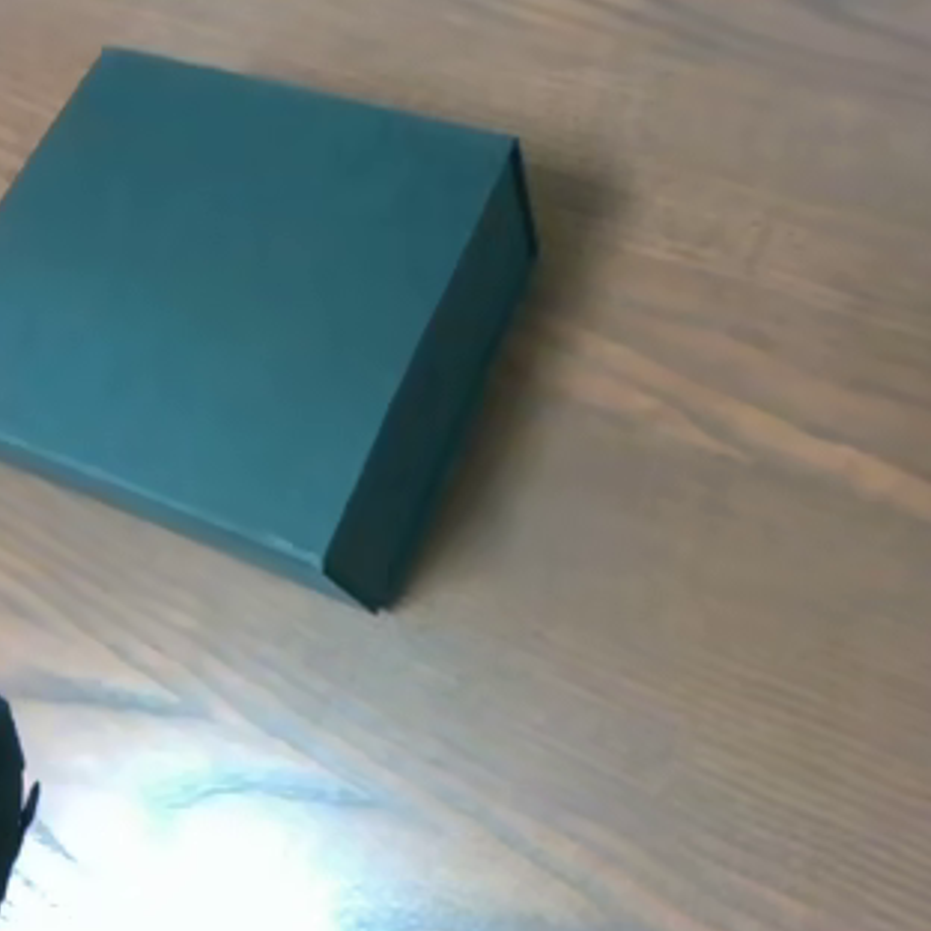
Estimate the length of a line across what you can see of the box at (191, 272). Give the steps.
Real size ~ 21.3 cm
Endpoints: (8, 197), (478, 389)
Size in pixels = sqrt((478 - 8)**2 + (389 - 197)**2) = 508 px
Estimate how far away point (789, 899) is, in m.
0.335
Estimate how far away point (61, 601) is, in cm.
42.6
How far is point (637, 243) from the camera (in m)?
0.445
